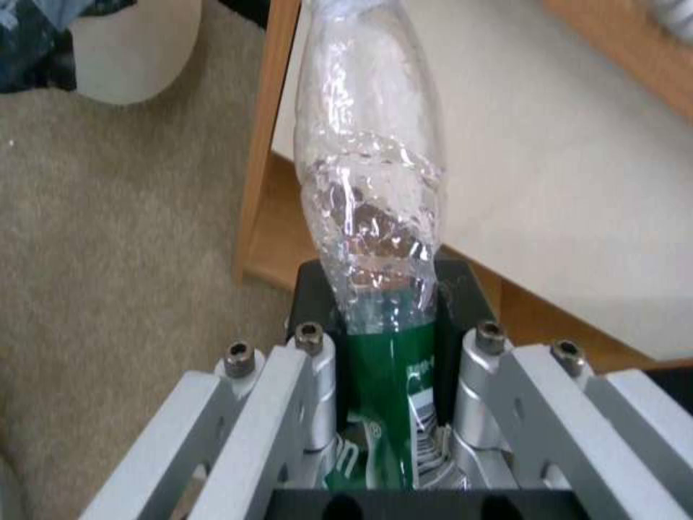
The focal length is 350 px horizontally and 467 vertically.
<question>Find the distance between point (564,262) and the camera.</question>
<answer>29.9cm</answer>
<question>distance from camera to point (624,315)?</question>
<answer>30.5cm</answer>
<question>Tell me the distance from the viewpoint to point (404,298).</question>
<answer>9.9cm</answer>
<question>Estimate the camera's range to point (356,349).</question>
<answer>10.1cm</answer>
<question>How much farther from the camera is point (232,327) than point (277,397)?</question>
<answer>41.0cm</answer>
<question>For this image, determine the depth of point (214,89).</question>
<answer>55.8cm</answer>
